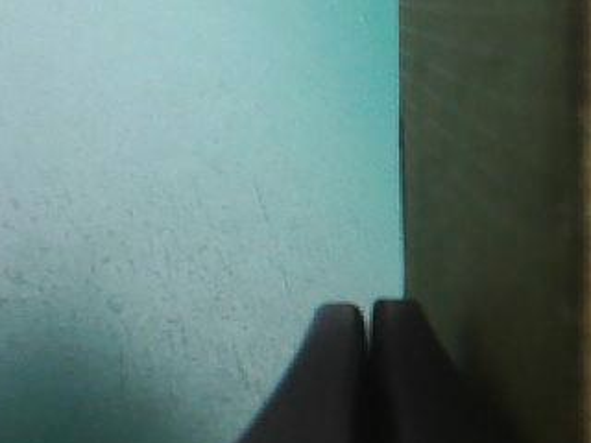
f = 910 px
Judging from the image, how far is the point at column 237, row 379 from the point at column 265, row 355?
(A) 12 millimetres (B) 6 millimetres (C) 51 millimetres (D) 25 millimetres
D
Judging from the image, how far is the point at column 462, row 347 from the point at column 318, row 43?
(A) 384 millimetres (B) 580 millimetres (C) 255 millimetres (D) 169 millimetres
B
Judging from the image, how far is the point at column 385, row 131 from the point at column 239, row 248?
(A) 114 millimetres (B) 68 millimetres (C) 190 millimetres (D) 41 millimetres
C
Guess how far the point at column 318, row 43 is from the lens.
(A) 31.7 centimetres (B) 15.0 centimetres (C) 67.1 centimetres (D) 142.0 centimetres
C
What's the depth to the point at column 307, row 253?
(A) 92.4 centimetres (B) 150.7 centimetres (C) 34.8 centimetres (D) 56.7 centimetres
D
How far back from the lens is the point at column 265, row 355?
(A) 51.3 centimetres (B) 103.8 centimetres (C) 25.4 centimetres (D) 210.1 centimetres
A
